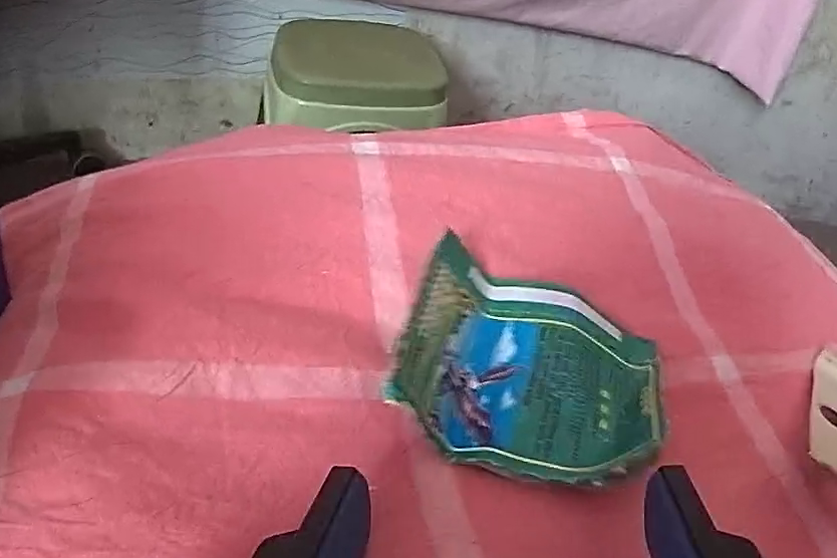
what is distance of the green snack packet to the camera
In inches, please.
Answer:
~5.6 in
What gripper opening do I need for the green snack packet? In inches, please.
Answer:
~2.7 in
